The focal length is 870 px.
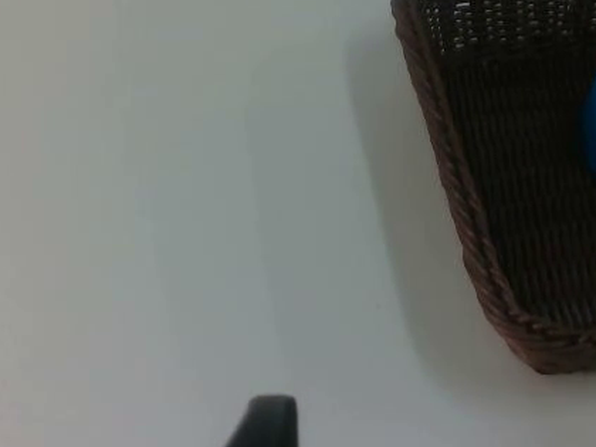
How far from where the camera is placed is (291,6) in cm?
65.2

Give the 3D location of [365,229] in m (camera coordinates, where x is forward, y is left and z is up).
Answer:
(0.509, -0.040, -0.003)

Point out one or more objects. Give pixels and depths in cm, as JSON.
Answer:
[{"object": "basket", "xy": [443, 144], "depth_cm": 45.6}]

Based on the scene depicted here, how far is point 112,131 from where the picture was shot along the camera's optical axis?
1.856 feet

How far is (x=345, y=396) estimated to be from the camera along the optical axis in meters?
0.440

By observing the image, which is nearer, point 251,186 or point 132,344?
point 132,344

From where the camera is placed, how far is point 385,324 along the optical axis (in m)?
0.467

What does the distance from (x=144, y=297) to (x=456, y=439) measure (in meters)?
0.183

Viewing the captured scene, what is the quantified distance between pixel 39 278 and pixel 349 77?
247mm

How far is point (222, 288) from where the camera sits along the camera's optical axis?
0.484 meters

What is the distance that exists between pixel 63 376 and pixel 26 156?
165 mm

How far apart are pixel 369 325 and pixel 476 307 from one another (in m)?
0.060

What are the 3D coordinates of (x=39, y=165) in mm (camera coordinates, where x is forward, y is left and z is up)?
(546, 160, 36)

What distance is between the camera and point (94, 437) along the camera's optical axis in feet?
1.405

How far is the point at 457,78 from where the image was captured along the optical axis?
57.8cm

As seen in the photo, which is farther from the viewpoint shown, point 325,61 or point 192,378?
point 325,61

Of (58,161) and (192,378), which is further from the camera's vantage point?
(58,161)

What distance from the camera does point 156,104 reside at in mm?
581
